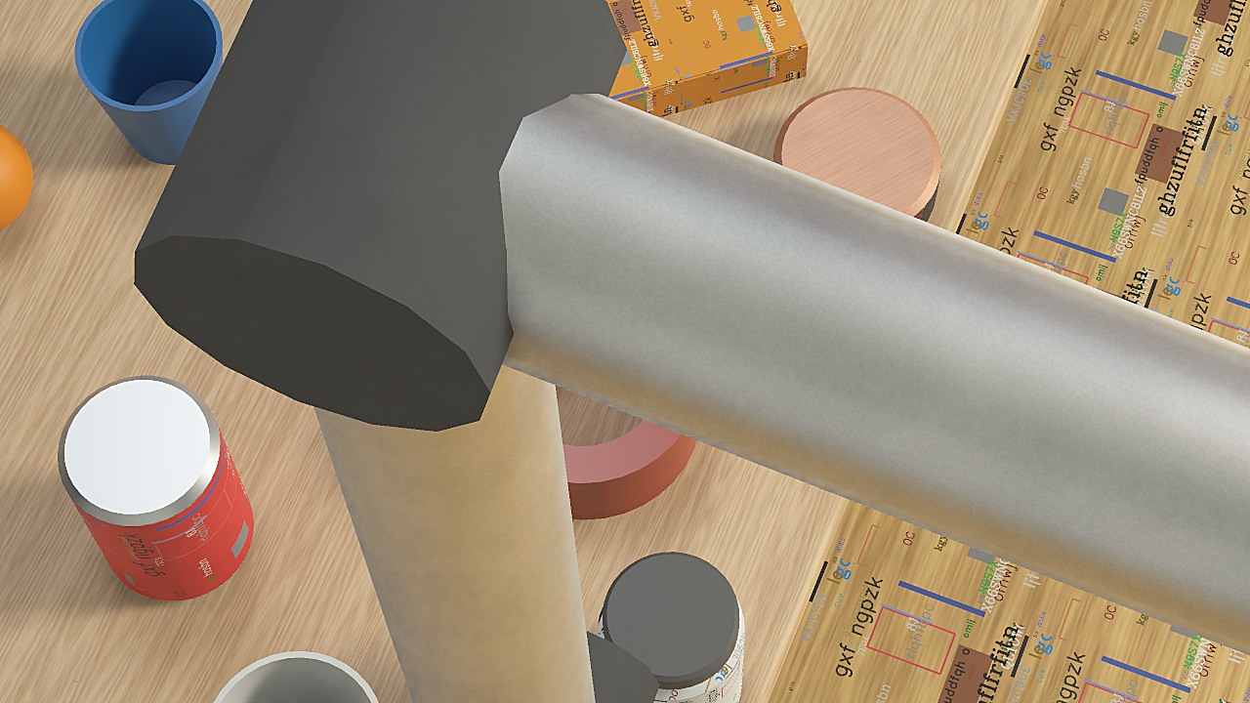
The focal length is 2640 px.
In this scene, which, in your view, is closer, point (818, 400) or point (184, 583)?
point (818, 400)

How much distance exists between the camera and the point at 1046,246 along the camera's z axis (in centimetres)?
231.8

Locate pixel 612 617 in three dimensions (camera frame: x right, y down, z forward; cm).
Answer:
(-0.5, 11.7, 116.4)

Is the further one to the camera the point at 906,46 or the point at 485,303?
the point at 906,46

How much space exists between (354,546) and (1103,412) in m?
0.748

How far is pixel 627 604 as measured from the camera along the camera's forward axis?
3.828ft

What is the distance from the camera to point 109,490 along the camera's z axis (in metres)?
1.187

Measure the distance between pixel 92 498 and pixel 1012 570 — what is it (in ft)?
3.802

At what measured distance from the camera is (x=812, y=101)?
1350mm

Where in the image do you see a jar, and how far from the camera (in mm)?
(679, 627), 1162 mm

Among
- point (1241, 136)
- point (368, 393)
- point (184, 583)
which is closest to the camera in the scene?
point (368, 393)

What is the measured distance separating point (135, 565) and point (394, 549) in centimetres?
49.7

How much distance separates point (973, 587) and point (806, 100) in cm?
88.4

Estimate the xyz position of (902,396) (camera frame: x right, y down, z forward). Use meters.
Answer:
(0.062, 0.010, 0.586)

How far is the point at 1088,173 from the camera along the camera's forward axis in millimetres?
2348

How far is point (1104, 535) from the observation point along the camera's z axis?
0.593 meters

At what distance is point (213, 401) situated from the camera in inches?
52.16

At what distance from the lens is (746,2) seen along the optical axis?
1379 millimetres
